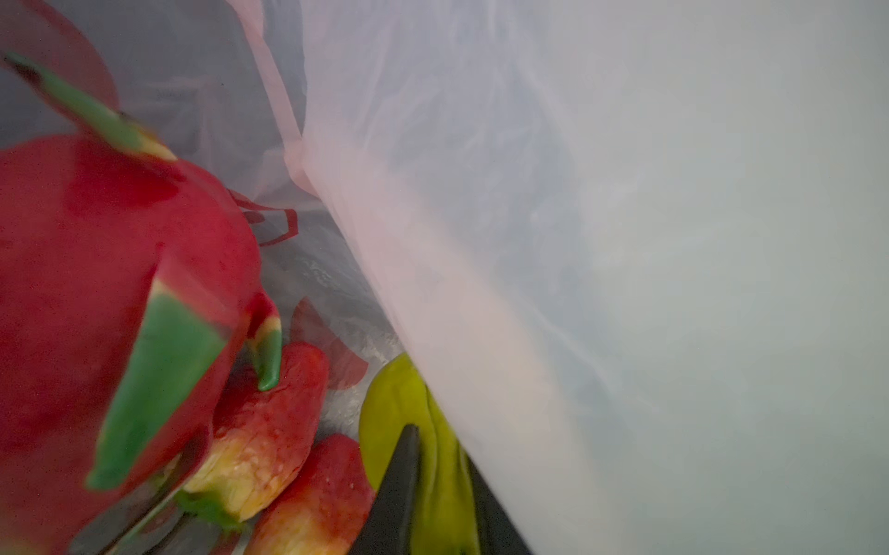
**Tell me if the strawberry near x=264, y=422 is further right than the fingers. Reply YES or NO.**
NO.

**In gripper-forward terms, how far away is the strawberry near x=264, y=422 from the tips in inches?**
1.0 inches.

